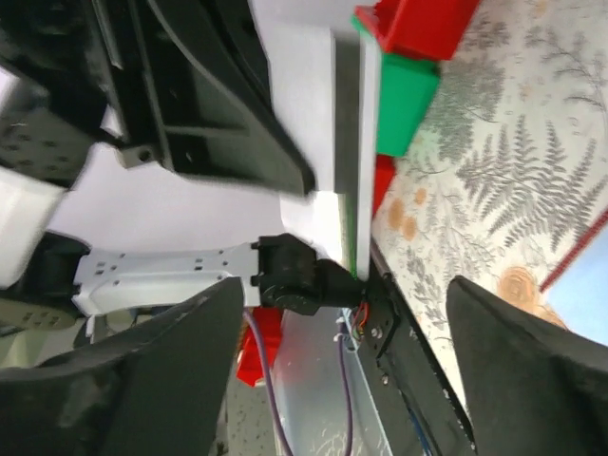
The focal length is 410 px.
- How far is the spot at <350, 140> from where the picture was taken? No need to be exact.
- 6 inches
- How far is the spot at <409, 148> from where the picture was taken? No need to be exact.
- 19 inches
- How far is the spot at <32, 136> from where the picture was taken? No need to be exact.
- 11 inches
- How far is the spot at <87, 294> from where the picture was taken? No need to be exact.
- 18 inches
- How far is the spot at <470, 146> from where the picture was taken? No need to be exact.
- 15 inches
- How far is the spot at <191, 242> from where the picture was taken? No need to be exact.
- 33 inches
